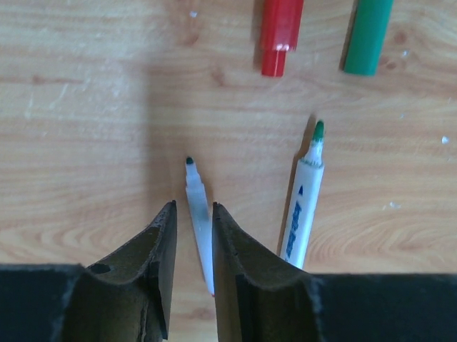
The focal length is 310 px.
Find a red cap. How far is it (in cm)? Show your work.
Location: (279, 32)
Opposite edges: (260, 35), (297, 39)
Size in pixels = sqrt((297 - 260)^2 + (39 - 35)^2) = 37 px
Physical size ≈ 1.4 cm
Distance = focal length * physical size / size in pixels = 310 * 1.4 / 37 = 11.7 cm
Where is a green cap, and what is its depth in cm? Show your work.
Location: (368, 36)
Opposite edges: (348, 31), (384, 40)
Size in pixels = sqrt((384 - 348)^2 + (40 - 31)^2) = 37 px
Physical size ≈ 1.5 cm
Distance = focal length * physical size / size in pixels = 310 * 1.5 / 37 = 12.6 cm
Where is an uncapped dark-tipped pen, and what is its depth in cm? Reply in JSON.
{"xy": [198, 214], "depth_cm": 15.7}
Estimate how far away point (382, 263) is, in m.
0.18
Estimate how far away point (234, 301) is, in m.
0.06
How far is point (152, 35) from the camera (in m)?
0.12
